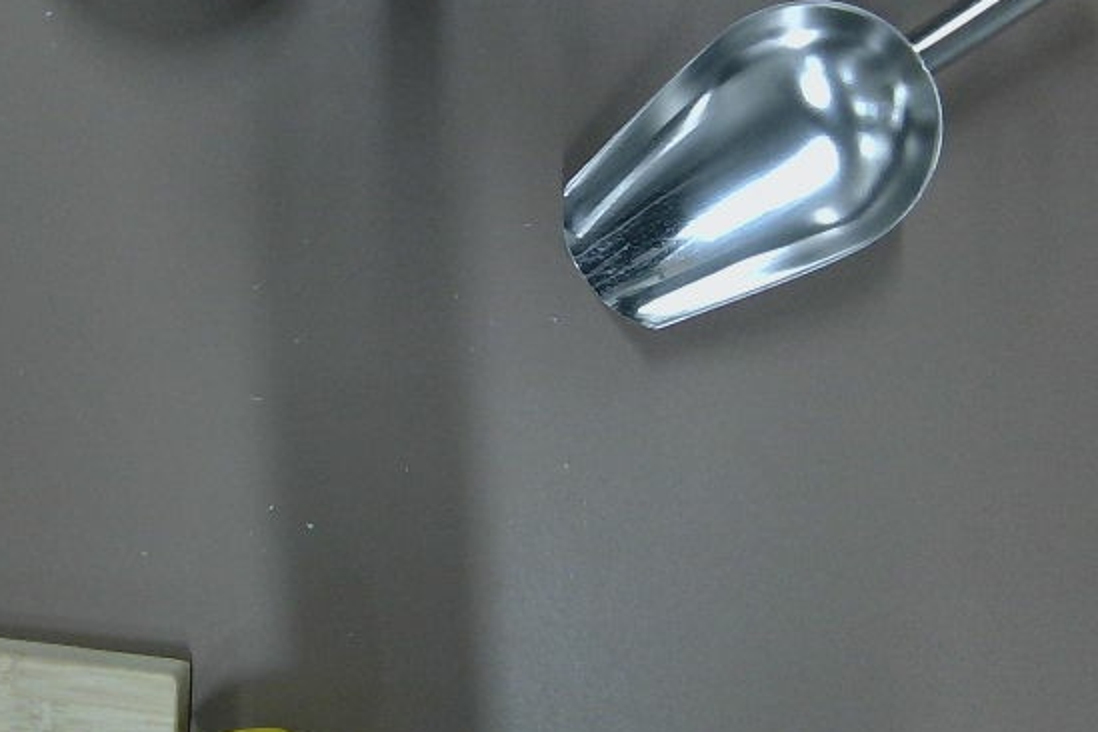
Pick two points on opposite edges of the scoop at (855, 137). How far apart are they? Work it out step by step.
Physical size ≈ 9.1 cm
Endpoints: (799, 3), (893, 226)
Size in the image = √((893 − 799)² + (226 − 3)²) = 242 px
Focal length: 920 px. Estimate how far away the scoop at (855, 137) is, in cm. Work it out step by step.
Distance = focal length × physical size ÷ size in the image = 920 × 9.1 ÷ 242 = 34.6 cm
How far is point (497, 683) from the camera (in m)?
0.407
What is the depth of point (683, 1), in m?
0.390
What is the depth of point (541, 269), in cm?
40.0
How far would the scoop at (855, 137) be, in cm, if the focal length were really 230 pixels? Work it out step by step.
Distance = focal length × physical size ÷ size in the image = 230 × 9.1 ÷ 242 = 8.6 cm
